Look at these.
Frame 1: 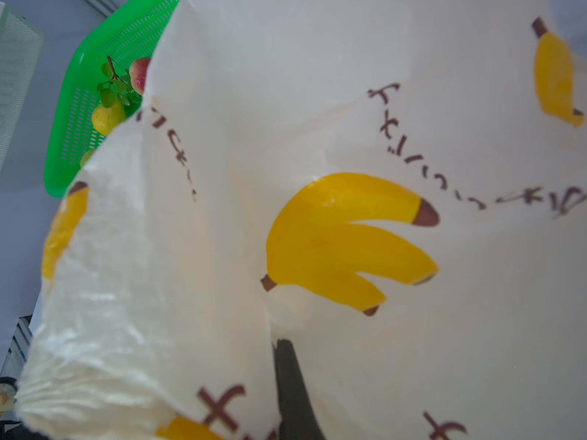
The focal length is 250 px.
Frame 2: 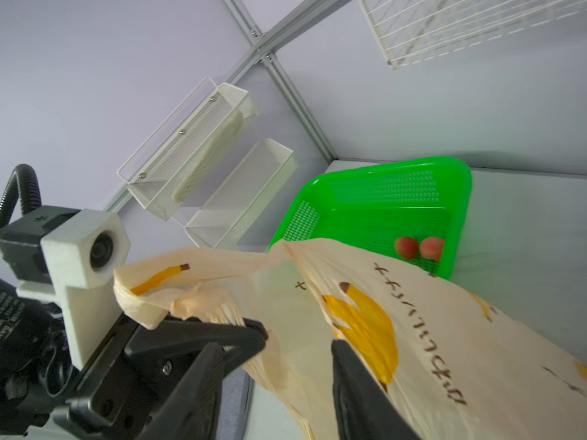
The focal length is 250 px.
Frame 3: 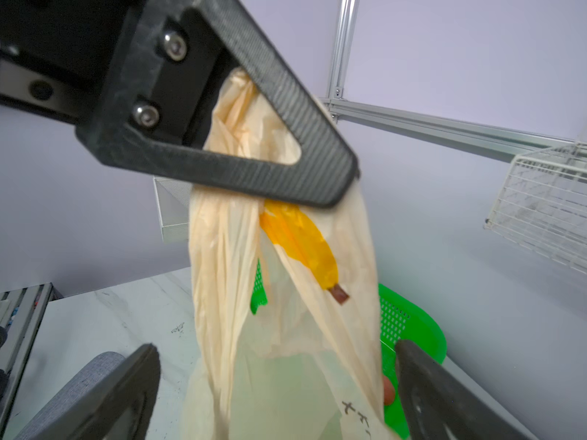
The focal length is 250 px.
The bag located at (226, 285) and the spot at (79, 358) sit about 522 millimeters from each other.
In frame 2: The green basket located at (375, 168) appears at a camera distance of 535 millimeters.
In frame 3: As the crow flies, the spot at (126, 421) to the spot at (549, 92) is 538 millimeters.
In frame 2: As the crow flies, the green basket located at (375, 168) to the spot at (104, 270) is 507 millimeters.
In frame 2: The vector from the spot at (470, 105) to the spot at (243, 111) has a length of 429 millimeters.
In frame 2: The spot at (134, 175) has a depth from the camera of 561 millimeters.
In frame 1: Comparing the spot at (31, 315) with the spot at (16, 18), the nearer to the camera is the spot at (16, 18).
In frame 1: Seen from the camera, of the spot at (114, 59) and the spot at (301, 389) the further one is the spot at (114, 59).
